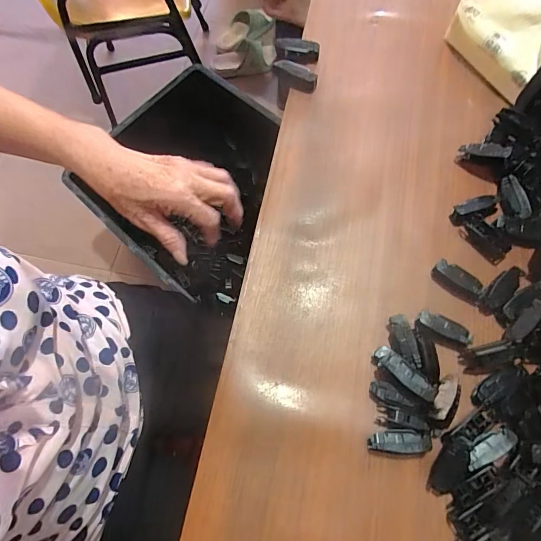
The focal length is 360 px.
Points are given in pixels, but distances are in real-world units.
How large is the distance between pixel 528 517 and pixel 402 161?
1.142 feet

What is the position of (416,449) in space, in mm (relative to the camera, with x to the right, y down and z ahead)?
(119, 146, 295)

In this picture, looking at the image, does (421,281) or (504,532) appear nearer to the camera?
(504,532)

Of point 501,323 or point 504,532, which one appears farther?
point 501,323

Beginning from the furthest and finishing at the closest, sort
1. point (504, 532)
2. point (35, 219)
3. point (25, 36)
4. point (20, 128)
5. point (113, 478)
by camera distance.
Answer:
point (25, 36) → point (35, 219) → point (113, 478) → point (20, 128) → point (504, 532)

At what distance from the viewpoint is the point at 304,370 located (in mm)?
335

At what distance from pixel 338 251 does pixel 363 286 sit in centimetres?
4.2

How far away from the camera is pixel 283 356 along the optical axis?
0.341 m

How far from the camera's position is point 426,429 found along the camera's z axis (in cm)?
30.1

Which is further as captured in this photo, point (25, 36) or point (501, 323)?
point (25, 36)

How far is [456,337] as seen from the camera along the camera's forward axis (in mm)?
321

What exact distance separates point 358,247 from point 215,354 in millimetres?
295

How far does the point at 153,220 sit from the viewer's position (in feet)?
1.127

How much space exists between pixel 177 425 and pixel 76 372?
0.242 m

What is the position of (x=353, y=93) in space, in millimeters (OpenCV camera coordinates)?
(103, -220, 453)

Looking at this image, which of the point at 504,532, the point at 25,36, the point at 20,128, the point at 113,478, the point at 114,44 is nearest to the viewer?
the point at 504,532

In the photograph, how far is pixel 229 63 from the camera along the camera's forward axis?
4.146ft

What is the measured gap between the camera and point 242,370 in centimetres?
33.7

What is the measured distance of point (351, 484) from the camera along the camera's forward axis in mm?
298

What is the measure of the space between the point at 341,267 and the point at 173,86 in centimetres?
72.0

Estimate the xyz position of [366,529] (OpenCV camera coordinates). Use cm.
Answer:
(7.5, 20.4, 28.7)

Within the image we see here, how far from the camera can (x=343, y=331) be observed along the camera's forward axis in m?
0.345

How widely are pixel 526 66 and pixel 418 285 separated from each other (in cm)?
26.9
